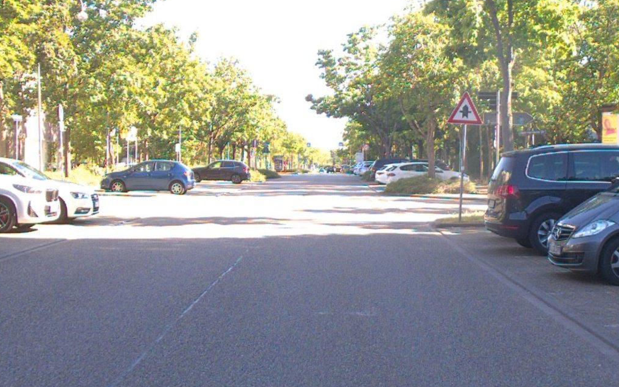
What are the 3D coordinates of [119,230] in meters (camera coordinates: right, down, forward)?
(-4.22, 0.77, 22.12)

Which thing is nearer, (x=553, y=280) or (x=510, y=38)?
(x=553, y=280)

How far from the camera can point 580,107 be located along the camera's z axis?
1991 inches

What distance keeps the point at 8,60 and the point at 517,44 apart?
13617mm

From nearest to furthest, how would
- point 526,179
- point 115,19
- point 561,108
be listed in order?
point 526,179
point 115,19
point 561,108

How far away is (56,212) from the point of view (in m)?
20.7

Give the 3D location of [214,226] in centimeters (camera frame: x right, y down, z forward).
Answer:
(-219, 73, 2297)

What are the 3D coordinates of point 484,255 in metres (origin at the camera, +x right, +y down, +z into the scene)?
(2.94, 0.98, 16.37)

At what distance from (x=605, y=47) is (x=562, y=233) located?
37.2 m

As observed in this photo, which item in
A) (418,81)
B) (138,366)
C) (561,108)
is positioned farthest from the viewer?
(561,108)

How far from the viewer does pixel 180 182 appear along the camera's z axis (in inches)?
1658

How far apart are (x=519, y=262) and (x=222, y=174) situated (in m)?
52.5

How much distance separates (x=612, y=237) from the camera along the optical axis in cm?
1210

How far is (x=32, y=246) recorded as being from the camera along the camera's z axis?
17.7 metres

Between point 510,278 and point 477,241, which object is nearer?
point 510,278

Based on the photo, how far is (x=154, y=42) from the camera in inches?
1694

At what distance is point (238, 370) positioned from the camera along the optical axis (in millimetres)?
7359

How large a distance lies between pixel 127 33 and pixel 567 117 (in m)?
22.7

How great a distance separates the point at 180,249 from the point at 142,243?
1.61 m

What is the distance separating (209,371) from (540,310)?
14.7 ft

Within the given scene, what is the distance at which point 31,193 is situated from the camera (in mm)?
20079

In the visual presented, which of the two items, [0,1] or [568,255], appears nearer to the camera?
[568,255]

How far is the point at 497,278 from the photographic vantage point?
524 inches
